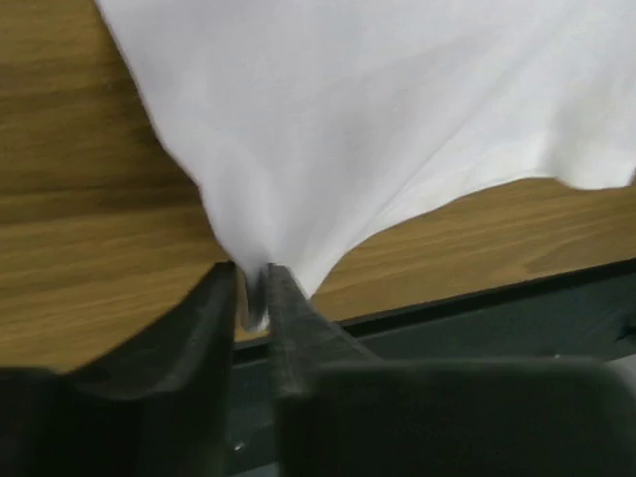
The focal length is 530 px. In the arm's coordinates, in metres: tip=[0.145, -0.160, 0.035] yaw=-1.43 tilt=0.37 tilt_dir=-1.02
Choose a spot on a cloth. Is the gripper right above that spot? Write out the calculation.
Cloth: pixel (376, 86)
Where the gripper would land: (248, 265)
Gap right in the image ≈ 0.044 m
Gap up in the image ≈ 0.040 m
Image right, in the arm's axes = (cos(yaw), sin(yaw)) = (cos(-1.43), sin(-1.43)) = (0.140, -0.990)
Image up, in the arm's axes = (-sin(yaw), cos(yaw)) = (0.990, 0.140)
Move = gap right × image right + gap up × image up = 0.044 × (0.140, -0.990) + 0.040 × (0.990, 0.140) = (0.046, -0.038) m
New position = tip + move = (0.145, -0.160) + (0.046, -0.038) = (0.191, -0.198) m
Length of the move = √(0.046² + (-0.038)²) = 0.060 m
Lined up (within 0.02 m)? 0.060 ≥ 0.02, so no
